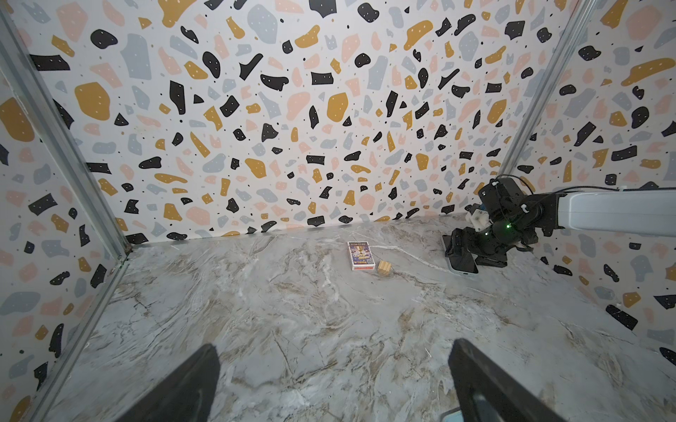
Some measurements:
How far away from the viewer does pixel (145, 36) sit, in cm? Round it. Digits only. 44
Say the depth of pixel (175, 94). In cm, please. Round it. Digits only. 50
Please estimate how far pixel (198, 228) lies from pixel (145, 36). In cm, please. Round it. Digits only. 41
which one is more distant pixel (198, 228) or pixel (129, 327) pixel (198, 228)
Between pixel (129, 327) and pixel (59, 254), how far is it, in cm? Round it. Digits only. 20
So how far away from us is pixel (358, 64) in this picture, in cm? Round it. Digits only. 56
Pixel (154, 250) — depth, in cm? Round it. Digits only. 62
